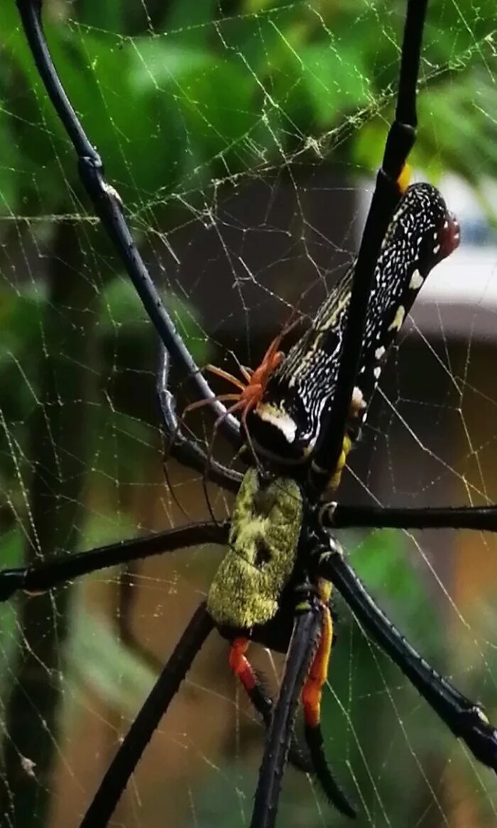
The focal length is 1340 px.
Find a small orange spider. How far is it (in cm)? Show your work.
Pixel: (246, 387)
Opposite edges: (208, 455), (297, 320)
Apparent size = √((297 - 208)² + (455 - 320)²) = 162 px
True size ≈ 1.6 cm
Distance = focal length × true size / apparent size = 1340 × 1.6 / 162 = 13.2 cm
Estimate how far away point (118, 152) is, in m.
0.19
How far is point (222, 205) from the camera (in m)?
0.19
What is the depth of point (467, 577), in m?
0.19
